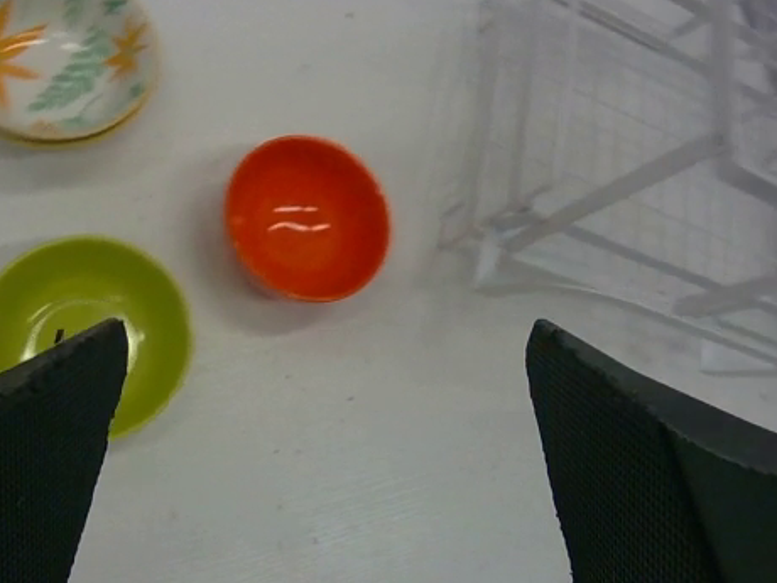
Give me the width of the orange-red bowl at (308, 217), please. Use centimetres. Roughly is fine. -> around 11cm
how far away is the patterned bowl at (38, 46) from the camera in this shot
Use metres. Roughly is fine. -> around 0.42m
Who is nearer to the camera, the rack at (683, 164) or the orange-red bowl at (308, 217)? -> the rack
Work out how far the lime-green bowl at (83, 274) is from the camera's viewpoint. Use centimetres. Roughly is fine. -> around 38cm
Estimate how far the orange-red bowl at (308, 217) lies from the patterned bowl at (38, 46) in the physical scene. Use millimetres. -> around 204mm
